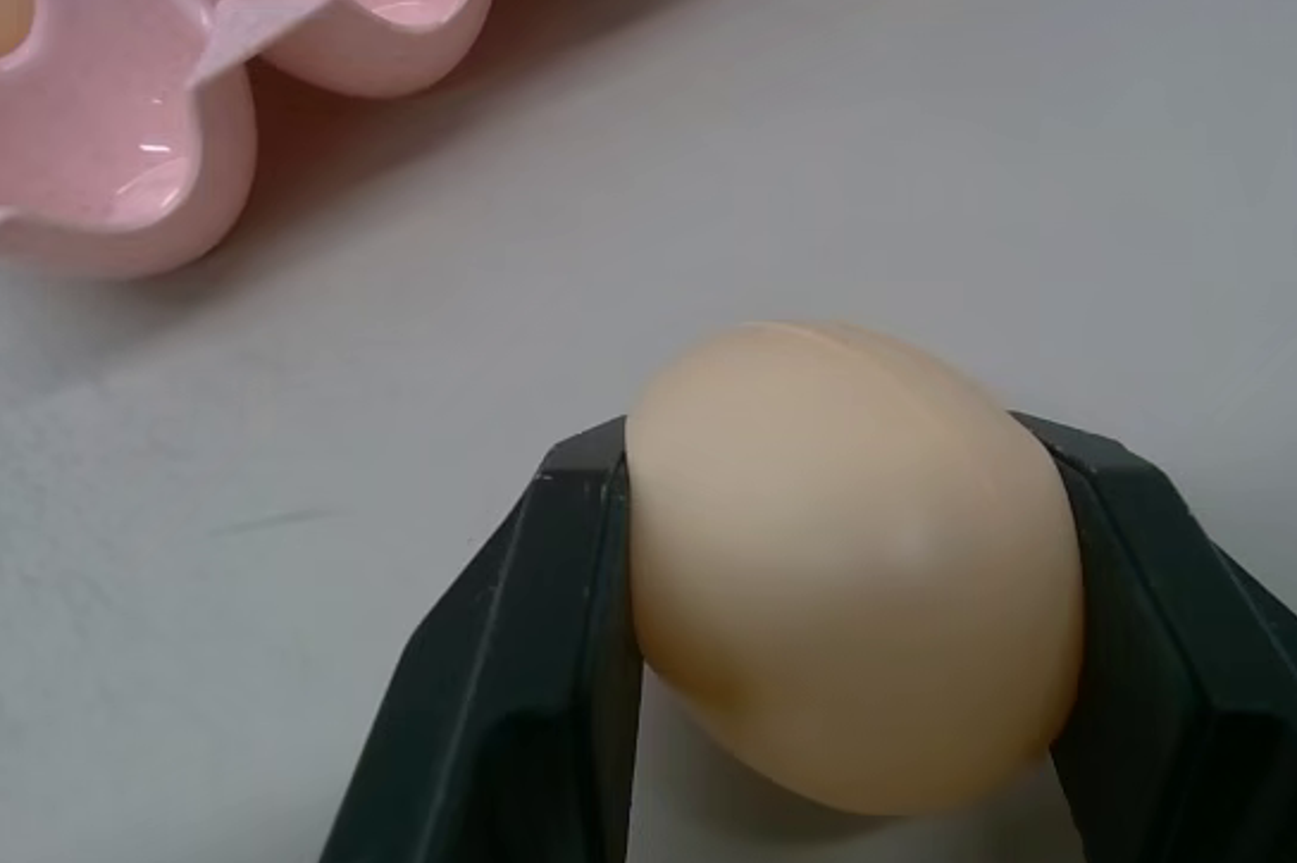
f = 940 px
* **the tan loose egg at [857, 563] measured width:** 3.6 cm
* **distance camera to the tan loose egg at [857, 563]:** 6.9 cm
